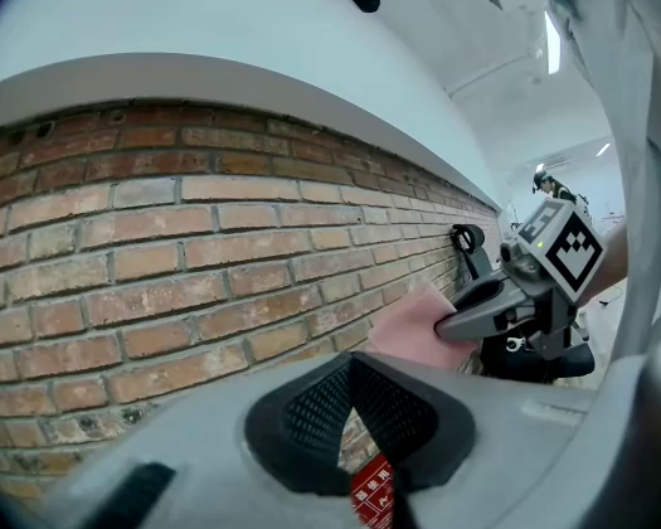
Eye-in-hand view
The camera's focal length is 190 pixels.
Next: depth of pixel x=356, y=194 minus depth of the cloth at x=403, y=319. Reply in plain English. The front-to-back separation from the cloth at x=403, y=319 back to pixel x=356, y=194 is 32.0 cm.
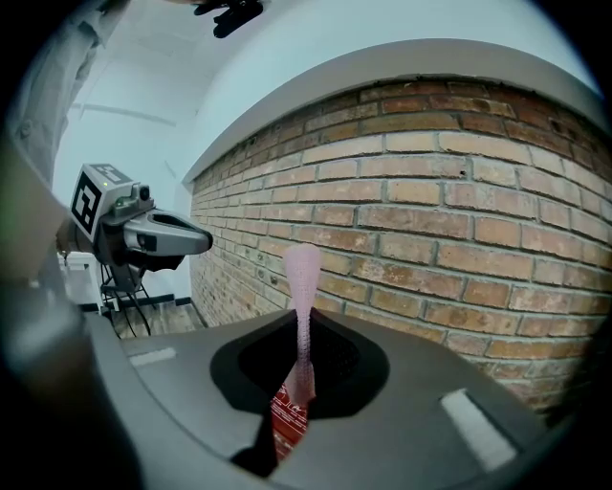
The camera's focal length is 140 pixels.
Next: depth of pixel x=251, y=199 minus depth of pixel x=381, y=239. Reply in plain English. The front-to-back separation from pixel x=381, y=239 back to pixel x=251, y=199 is 29.1 cm.
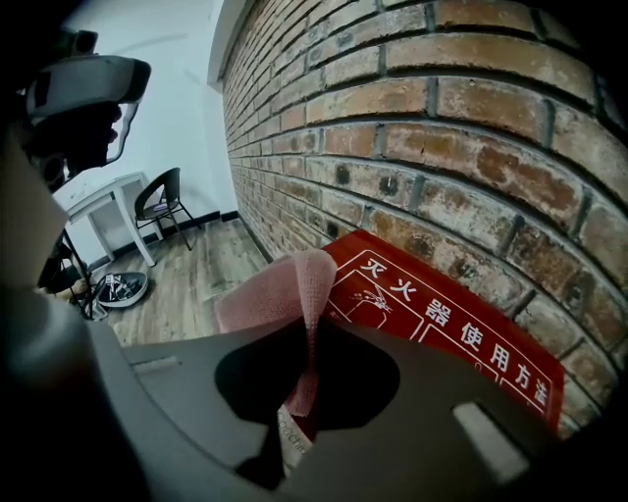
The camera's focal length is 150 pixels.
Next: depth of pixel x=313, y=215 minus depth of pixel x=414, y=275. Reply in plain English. The front-to-back separation from pixel x=414, y=275 back to pixel x=313, y=215 is 21.6 cm.
